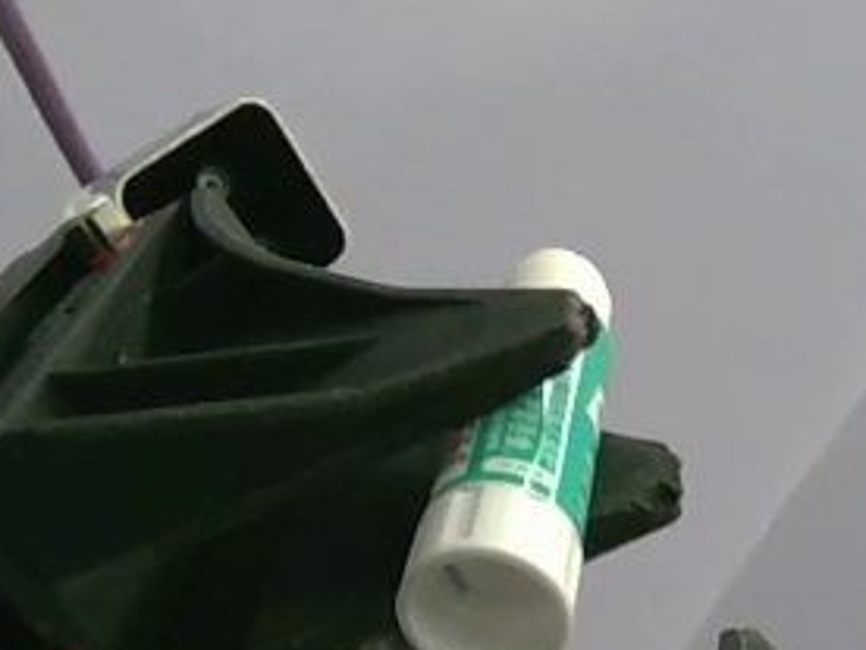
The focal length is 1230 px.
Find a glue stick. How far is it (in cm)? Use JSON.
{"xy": [497, 554], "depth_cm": 13.2}
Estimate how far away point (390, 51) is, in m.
0.606
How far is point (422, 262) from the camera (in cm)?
66.7
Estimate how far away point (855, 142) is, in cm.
78.8
